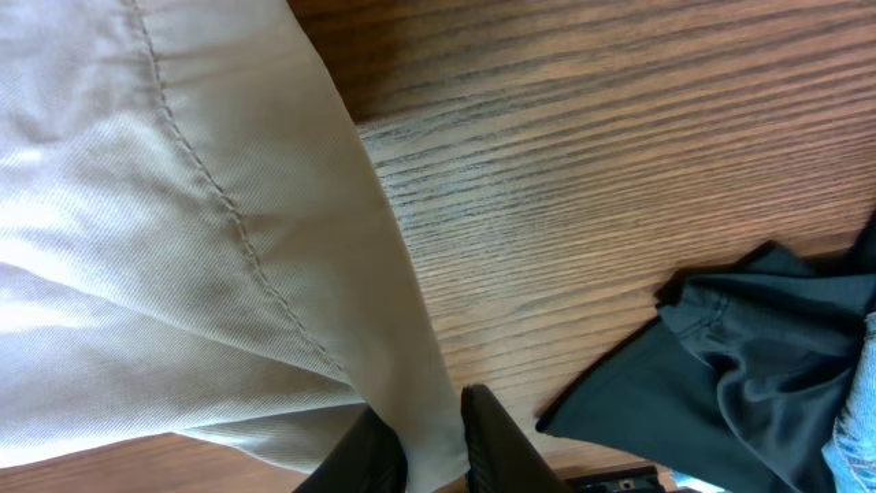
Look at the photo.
How far in the gripper's pointing direction does the cloth located at (169, 122) lie beyond the fingertips? (Unit: inches)
about 2.5 inches
How far in the gripper's pointing direction does the black garment located at (716, 396) lie beyond the fingertips? (Unit: inches)
about 4.2 inches
What left/right and up/down correction puts the cloth located at (169, 122) dead ahead of the jaws? (Unit: inches)
left: 3.1 inches, then up: 2.0 inches
